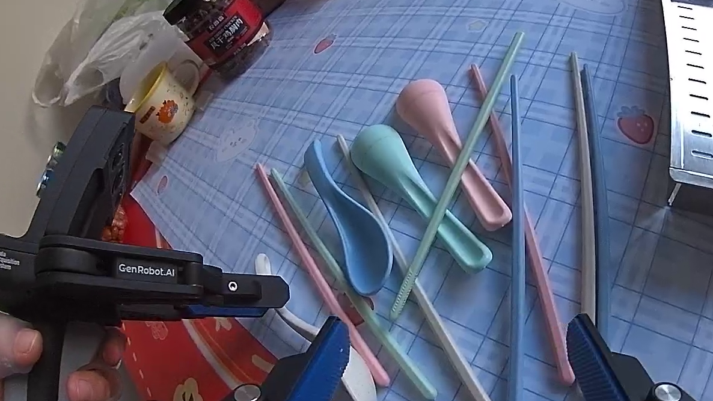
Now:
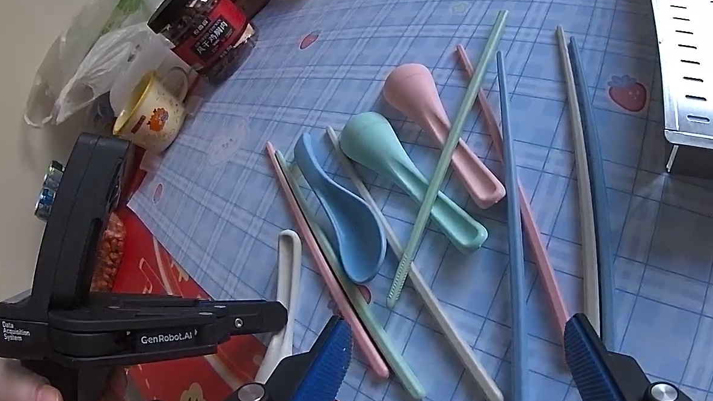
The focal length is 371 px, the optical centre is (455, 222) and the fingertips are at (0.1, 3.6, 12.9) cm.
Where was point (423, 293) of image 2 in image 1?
[425, 307]
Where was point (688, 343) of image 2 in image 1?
[677, 371]
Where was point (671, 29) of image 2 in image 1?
[683, 61]
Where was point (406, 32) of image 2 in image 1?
[421, 46]
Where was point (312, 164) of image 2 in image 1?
[321, 172]
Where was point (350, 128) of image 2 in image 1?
[362, 140]
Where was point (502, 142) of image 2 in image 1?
[511, 165]
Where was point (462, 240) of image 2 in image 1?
[466, 260]
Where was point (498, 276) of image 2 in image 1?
[499, 297]
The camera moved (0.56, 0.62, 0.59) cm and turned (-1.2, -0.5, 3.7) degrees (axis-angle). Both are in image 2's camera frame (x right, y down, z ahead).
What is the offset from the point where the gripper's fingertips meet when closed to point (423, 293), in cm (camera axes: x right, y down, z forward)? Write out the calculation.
Match in image 1: (425, 307)
Lens distortion: small
Without the rotation = (425, 307) rotated by (1.2, 0.5, -3.7) degrees = (434, 300)
Disparity in x = 434 − 423 = 11 px
Pixels from centre = 434 − 455 = -21 px
Depth = (focal length × move right − pixels from centre × move ahead) / disparity = (371 × 0.56 − (-21) × 0.59) / 11 = (207.76 − (-12.39)) / 11 = 220.15 / 11 = 20.0 cm
Right of the camera = (x − centre x) × depth / focal length = (423 − 455) × 20.0 / 371 = -1.7 cm
Down from the camera = (y − centre y) × depth / focal length = (293 − 222) × 20.0 / 371 = 3.8 cm
Offset = (right, down, depth) − fingertips = (-1.7, 3.8, 20.0) − (0.1, 3.6, 12.9) = (-1.8, 0.2, 7.1) cm
Between the fingers? no
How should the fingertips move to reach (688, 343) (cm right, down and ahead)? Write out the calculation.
Match in image 1: (677, 371)
Lens distortion: too large to triangulate
Estimated depth ≈ 14.3 cm
Right of the camera ≈ 11.0 cm
Down from the camera ≈ 5.7 cm
Offset = (right, down, depth) − fingertips = (11.0, 5.7, 14.3) − (0.1, 3.6, 12.9) = (10.9, 2.1, 1.4) cm
Between the fingers? no
